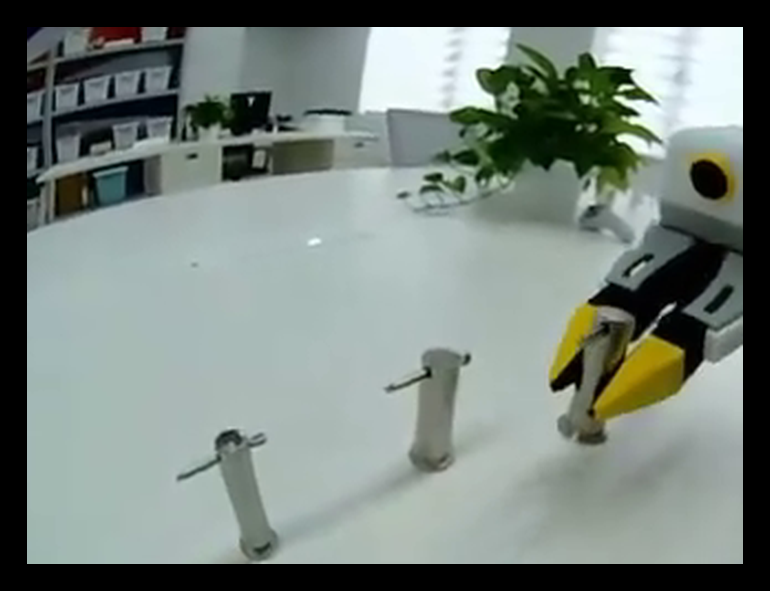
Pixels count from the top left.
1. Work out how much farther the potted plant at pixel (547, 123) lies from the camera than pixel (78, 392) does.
1.7ft
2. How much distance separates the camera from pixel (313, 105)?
16.1ft
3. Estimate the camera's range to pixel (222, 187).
3.5ft
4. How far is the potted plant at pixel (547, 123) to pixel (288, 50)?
17.7ft
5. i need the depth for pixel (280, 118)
12.3ft
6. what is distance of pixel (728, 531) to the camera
0.6ft
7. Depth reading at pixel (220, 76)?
15.5ft
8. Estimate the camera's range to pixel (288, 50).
17.0ft
